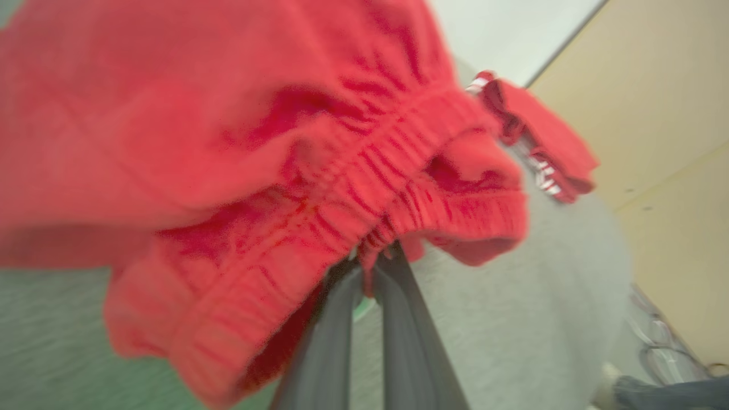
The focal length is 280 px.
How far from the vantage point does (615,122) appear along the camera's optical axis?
0.92 meters

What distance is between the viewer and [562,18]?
82.7 centimetres

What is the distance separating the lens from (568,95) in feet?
3.33

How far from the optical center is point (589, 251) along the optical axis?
0.28 metres

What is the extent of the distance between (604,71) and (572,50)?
5.55 inches

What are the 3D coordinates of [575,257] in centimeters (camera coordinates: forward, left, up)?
(25.4, -19.6, -3.9)

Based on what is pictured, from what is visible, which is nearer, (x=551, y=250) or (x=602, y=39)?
(x=551, y=250)

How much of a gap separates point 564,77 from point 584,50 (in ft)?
0.32

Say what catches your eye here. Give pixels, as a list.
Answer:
- garment (228, 143)

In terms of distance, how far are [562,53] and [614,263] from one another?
3.504ft

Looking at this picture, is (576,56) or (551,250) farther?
(576,56)

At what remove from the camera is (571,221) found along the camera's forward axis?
0.29 meters

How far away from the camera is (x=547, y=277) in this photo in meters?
0.21

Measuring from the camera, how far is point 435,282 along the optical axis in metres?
0.15

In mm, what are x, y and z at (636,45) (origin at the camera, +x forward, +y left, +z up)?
(816, -846, 534)

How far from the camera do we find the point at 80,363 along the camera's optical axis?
2.84 inches

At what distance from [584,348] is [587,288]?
0.213 ft

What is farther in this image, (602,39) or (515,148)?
(602,39)
